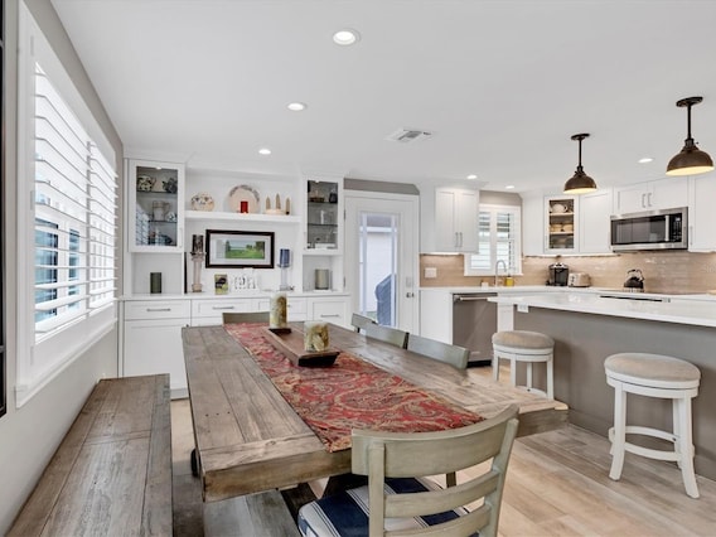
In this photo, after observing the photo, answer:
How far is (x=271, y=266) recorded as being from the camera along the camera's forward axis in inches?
195

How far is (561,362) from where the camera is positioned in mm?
3462

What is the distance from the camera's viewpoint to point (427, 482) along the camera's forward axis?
1578 mm

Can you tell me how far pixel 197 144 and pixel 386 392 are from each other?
3.26m

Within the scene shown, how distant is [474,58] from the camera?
7.39ft

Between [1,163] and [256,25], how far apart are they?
4.05 feet

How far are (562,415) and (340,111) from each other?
2.43 meters

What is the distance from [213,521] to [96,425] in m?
0.75

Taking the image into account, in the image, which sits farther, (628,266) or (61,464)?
(628,266)

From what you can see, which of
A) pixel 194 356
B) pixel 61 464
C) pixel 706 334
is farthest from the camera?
pixel 706 334

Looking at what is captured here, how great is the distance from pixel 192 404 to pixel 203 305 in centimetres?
302

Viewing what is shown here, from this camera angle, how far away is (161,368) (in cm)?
396

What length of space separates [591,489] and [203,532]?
6.93 ft

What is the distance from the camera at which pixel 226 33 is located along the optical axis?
197cm

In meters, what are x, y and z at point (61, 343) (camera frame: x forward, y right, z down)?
(1.79, -1.30, 0.33)

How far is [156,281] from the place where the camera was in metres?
4.26

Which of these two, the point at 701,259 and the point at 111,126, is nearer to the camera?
the point at 111,126

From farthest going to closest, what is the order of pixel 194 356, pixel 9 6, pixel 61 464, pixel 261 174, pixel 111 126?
pixel 261 174, pixel 111 126, pixel 194 356, pixel 61 464, pixel 9 6

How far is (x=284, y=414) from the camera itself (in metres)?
1.25

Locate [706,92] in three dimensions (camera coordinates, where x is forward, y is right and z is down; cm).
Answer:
(270, 218, -110)

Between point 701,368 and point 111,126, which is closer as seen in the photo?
point 701,368

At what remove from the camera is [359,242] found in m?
5.37

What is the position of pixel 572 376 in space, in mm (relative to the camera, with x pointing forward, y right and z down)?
(3376, 1695, 853)
